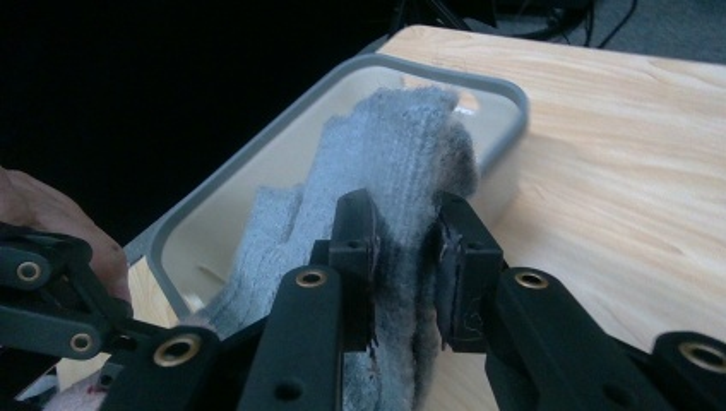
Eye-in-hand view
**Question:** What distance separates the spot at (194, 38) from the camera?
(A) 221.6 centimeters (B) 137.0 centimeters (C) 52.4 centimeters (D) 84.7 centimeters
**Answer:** (D) 84.7 centimeters

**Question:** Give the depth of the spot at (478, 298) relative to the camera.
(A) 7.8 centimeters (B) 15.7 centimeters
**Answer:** (A) 7.8 centimeters

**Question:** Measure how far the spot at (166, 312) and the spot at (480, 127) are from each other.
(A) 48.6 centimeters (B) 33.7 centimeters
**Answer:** (B) 33.7 centimeters

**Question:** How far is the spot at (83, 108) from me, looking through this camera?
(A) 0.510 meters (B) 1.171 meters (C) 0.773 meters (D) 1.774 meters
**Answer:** (C) 0.773 meters

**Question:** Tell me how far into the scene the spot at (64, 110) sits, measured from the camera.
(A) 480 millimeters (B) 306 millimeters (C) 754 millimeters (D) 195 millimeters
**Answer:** (C) 754 millimeters

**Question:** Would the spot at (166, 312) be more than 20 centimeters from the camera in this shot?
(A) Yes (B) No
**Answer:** (A) Yes

